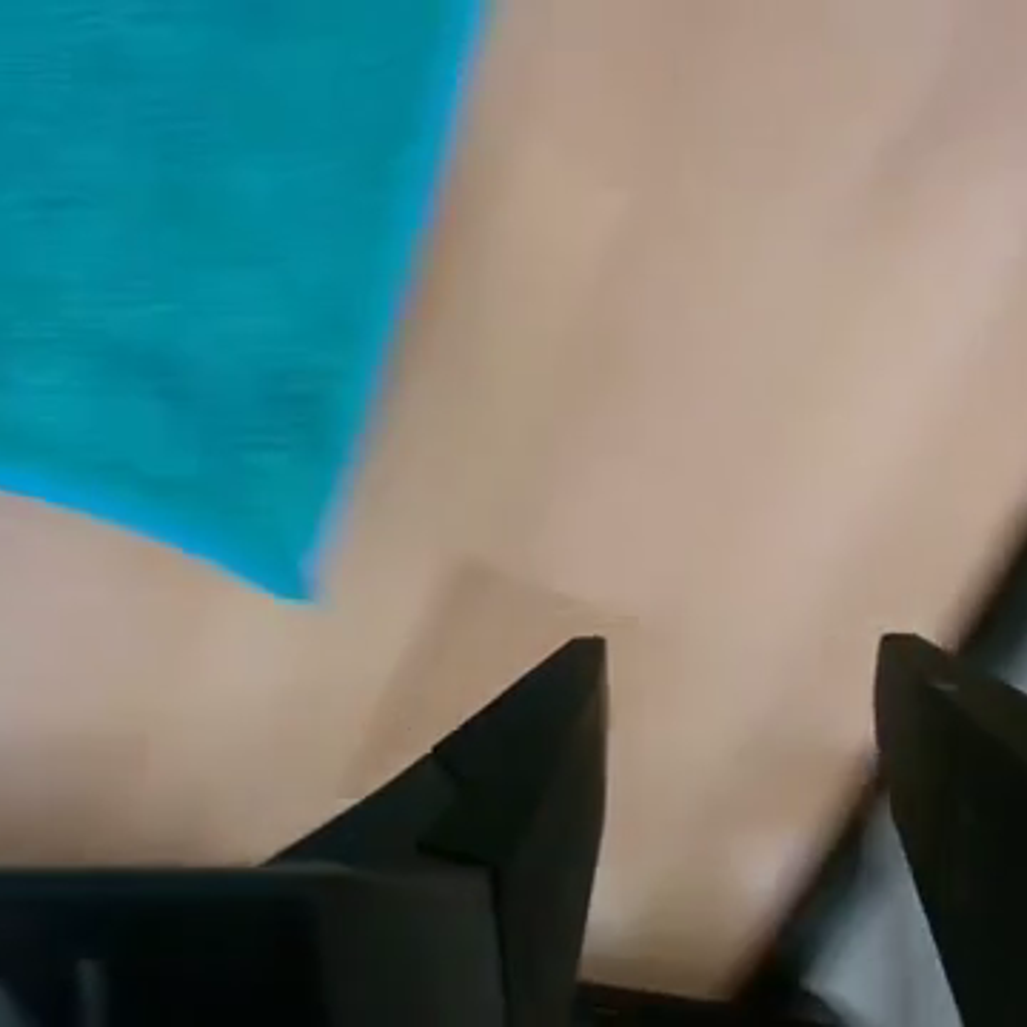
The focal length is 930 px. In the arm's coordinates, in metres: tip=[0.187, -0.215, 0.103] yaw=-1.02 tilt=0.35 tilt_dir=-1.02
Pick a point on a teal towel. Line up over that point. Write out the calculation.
Teal towel: at (78, 198)
Where the gripper would land: (524, 448)
Gap right in the image ≈ -0.079 m
Gap up in the image ≈ 0.055 m
Image right, in the arm's axes = (cos(yaw), sin(yaw)) = (cos(-1.02), sin(-1.02)) = (0.523, -0.852)
Image up, in the arm's axes = (-sin(yaw), cos(yaw)) = (0.852, 0.523)
Move = gap right * image right + gap up * image up = -0.079 * (0.523, -0.852) + 0.055 * (0.852, 0.523) = (0.006, 0.096) m
Target = tip + move = (0.187, -0.215) + (0.006, 0.096) = (0.193, -0.119) m
Length of the move = sqrt(0.006^2 + 0.096^2) = 0.096 m
Already lined up (within 0.02 m)? 0.096 >= 0.02, so no
